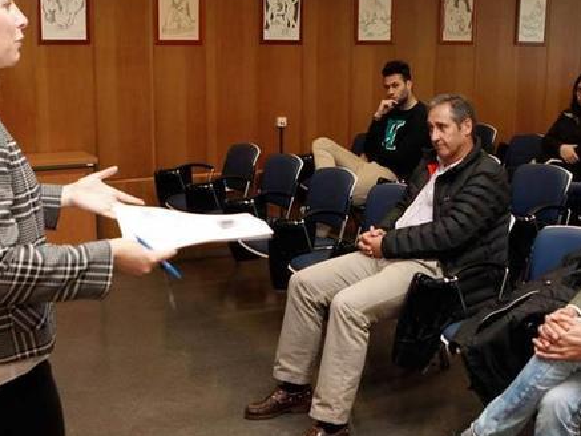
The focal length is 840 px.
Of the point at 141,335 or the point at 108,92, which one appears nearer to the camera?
the point at 141,335

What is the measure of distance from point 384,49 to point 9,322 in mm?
6346

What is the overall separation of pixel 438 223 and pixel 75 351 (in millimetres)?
2089

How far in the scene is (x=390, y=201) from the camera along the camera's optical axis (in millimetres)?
4324

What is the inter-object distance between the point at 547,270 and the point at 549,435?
1015mm

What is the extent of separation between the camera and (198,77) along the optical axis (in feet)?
22.4

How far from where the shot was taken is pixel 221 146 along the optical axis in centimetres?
703

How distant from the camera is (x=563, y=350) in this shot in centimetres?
249

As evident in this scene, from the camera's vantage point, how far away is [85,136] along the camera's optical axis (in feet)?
21.6

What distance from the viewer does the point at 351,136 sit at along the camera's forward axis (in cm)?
752

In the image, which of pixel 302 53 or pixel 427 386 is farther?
pixel 302 53

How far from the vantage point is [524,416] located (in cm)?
267

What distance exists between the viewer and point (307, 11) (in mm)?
7081

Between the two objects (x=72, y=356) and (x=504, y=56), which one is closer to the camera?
(x=72, y=356)

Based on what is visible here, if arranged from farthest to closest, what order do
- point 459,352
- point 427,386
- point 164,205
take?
point 164,205
point 427,386
point 459,352

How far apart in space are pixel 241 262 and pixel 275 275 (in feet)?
6.34

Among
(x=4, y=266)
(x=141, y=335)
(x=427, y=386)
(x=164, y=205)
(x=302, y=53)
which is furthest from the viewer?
(x=302, y=53)

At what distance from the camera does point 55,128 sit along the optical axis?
21.3ft

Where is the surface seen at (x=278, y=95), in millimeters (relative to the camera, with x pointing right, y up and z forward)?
(-99, 1047, 7150)

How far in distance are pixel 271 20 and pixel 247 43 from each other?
0.28 meters

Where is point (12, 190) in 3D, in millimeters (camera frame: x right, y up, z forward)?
(-465, 45, 1422)

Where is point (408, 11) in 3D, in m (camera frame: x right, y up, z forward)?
(1.06, 1.85, 7.48)

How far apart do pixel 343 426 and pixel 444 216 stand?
98 cm
